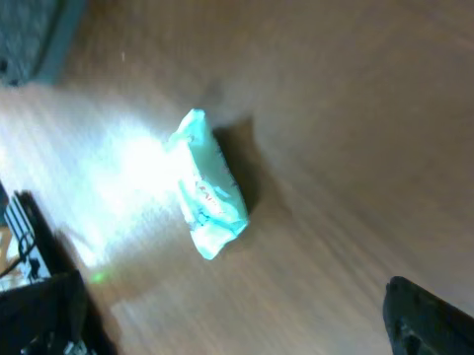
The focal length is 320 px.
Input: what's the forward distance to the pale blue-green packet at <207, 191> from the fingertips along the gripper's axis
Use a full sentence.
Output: For the fingertips to be even with the pale blue-green packet at <207, 191>, the arm must advance 177 millimetres.
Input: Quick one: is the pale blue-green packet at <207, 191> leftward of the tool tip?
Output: yes
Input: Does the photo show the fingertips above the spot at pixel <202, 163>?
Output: No.
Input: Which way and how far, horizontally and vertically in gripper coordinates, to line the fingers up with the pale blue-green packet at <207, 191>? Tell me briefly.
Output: Go 17 millimetres left and 57 millimetres down.
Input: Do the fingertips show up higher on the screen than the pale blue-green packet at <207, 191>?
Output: No.
